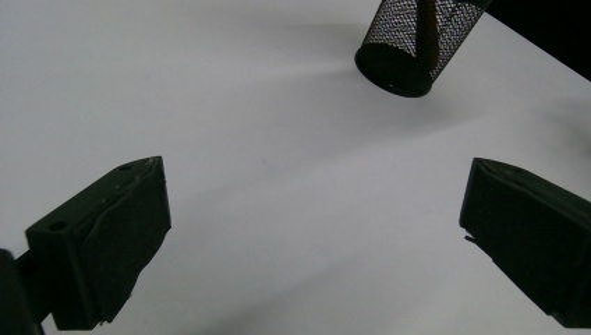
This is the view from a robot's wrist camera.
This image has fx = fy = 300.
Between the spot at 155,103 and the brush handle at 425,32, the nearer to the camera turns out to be the spot at 155,103.
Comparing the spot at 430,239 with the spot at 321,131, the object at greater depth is the spot at 321,131.
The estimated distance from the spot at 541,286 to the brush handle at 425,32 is 22.7 cm.
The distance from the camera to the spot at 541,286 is 6.7 cm.
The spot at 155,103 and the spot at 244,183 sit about 8.3 cm from each other.
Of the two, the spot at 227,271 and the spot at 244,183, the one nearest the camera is the spot at 227,271.
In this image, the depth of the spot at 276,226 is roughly 16.5 cm.
